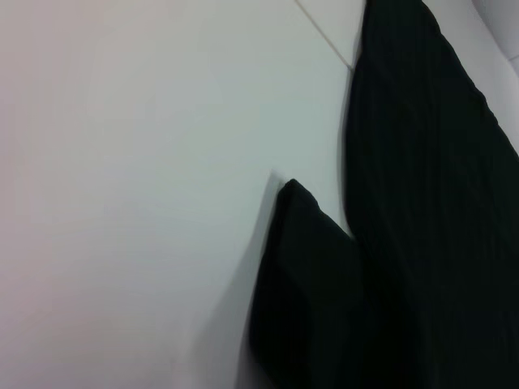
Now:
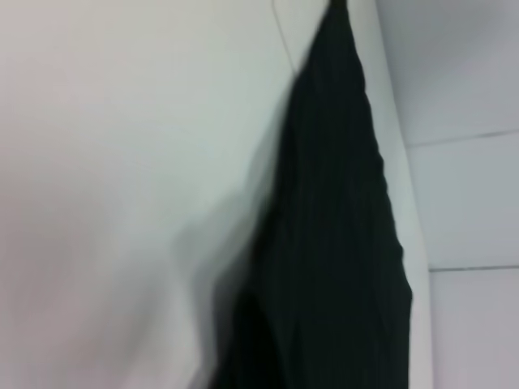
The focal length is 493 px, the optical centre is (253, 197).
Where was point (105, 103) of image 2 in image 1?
[161, 222]
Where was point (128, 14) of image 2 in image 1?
[158, 126]
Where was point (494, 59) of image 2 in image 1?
out of view
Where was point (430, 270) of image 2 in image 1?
out of view
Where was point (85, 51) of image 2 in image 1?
[129, 186]
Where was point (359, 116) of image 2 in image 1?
[439, 64]
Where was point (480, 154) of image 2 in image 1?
out of view
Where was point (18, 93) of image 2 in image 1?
[82, 262]
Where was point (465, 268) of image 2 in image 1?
out of view
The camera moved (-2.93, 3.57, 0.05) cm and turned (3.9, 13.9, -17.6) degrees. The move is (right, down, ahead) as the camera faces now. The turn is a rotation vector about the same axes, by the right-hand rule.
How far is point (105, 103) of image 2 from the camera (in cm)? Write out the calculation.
Match in image 1: (161, 222)
Lens distortion: small
Corrected for the turn = (161, 222) rotated by (-3.9, -13.9, 17.6) degrees = (21, 208)
Parallax in y = 208 − 103 = 105 px
Pixels from centre = 208 − 197 = 11 px
Depth = (focal length × move down − pixels from centre × move ahead) ÷ parallax = (493 × 3.57 − 11 × 0.05) ÷ 105 = (1760.01 − 0.55) ÷ 105 = 1759.46 ÷ 105 = 16.8 cm
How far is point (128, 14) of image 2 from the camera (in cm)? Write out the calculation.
Match in image 1: (158, 126)
Lens distortion: small
Corrected for the turn = (158, 126) rotated by (-3.9, -13.9, 17.6) degrees = (52, 110)
Parallax in y = 110 − 14 = 96 px
Pixels from centre = 110 − 197 = -87 px
Depth = (focal length × move down − pixels from centre × move ahead) ÷ parallax = (493 × 3.57 − (-87) × 0.05) ÷ 96 = (1760.01 − (-4.35)) ÷ 96 = 1764.36 ÷ 96 = 18.4 cm
